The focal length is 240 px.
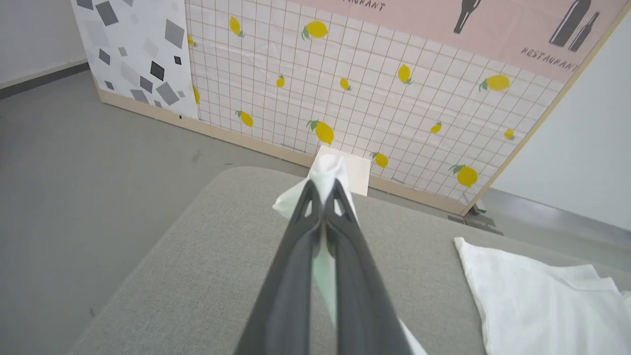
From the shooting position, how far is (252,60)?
90.5 cm

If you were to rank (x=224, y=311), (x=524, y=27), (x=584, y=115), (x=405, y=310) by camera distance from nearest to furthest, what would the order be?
(x=224, y=311), (x=405, y=310), (x=524, y=27), (x=584, y=115)

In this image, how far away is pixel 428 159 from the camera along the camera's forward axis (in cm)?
96.5

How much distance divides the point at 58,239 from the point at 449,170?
1380 millimetres

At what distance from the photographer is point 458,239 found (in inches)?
18.32

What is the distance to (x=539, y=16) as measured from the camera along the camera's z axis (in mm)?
625

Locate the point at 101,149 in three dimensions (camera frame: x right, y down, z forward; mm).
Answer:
(-911, -89, 1024)

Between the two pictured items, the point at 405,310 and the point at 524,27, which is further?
the point at 524,27

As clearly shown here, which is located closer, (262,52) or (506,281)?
(506,281)

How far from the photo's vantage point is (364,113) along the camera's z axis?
91.9 cm

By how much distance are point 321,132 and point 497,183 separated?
88.7 centimetres

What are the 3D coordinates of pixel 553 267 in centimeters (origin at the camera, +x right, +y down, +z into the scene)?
(47.6, 19.5, 45.5)

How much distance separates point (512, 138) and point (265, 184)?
87.3cm

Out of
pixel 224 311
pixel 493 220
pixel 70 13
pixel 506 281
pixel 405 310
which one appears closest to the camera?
pixel 224 311

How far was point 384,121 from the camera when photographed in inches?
36.18

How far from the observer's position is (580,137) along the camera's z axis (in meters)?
0.927

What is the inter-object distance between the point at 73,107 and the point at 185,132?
0.605 meters

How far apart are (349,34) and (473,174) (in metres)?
0.711

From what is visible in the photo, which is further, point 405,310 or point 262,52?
point 262,52

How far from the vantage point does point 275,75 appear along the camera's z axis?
0.918m

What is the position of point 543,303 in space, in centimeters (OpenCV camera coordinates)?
(38.9, 22.6, 38.6)

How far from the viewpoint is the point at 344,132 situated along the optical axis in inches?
38.98

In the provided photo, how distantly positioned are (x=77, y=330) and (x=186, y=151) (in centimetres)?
72.4
